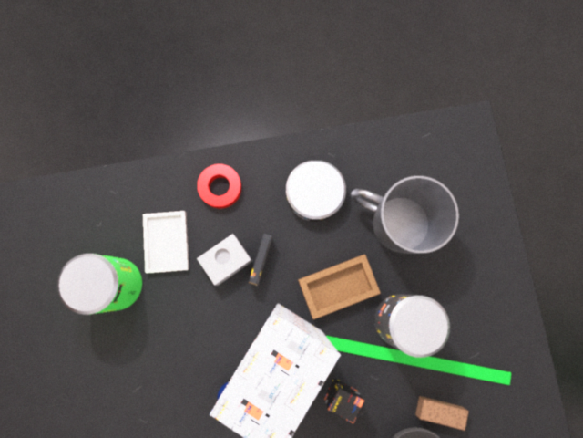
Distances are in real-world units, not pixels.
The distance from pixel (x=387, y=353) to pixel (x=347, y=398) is 10.5 cm.
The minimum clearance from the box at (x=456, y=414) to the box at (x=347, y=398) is 8.8 cm.
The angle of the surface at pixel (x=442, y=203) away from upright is 4°.
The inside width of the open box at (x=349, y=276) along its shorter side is 4.1 cm.
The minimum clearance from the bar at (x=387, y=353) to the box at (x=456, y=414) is 3.9 cm.
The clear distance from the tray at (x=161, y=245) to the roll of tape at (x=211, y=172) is 3.1 cm.
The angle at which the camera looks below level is 82°.
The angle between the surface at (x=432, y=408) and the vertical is 89°.
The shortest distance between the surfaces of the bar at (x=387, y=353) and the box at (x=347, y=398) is 3.8 cm.
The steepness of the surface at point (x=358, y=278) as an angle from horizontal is 0°.
